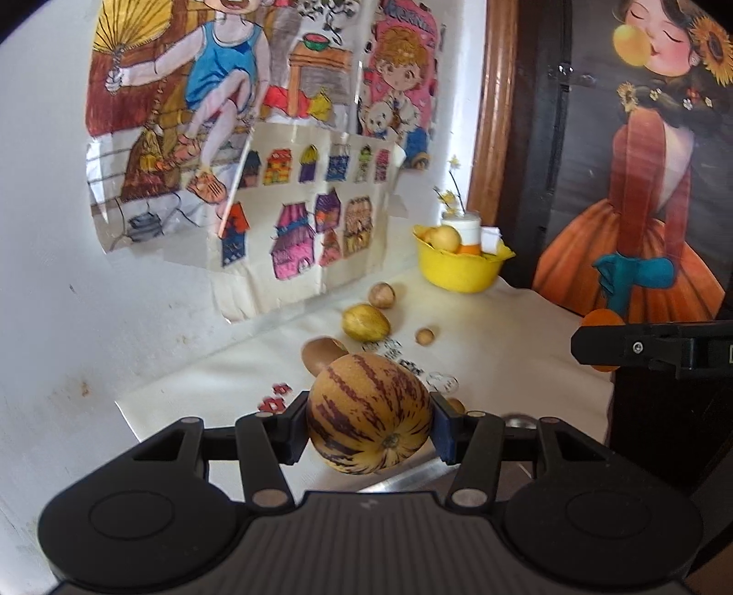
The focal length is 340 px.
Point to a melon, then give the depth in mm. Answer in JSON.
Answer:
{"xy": [369, 414], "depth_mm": 112}

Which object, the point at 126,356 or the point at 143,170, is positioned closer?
the point at 143,170

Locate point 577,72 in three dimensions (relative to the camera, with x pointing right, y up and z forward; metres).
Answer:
(0.562, 0.665, 0.604)

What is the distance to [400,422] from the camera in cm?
11.5

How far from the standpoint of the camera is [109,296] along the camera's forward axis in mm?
290

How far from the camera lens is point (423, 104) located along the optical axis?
1.923 ft

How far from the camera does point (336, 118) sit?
1.453 feet

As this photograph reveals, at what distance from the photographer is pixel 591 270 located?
0.802 meters

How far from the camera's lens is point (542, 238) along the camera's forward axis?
34.13 inches

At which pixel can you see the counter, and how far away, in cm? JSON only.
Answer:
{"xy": [513, 362], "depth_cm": 48.9}

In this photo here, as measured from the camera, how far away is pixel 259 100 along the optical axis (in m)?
0.339

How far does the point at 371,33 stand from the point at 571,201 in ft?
2.219

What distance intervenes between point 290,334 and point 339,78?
0.396 metres

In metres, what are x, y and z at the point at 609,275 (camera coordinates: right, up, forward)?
(0.668, 0.118, 0.772)

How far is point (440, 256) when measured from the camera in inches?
24.89

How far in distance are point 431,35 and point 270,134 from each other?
1.487 feet

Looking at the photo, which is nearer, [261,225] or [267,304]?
[261,225]

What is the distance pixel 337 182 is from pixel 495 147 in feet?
1.328

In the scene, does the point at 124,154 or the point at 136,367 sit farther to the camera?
the point at 136,367
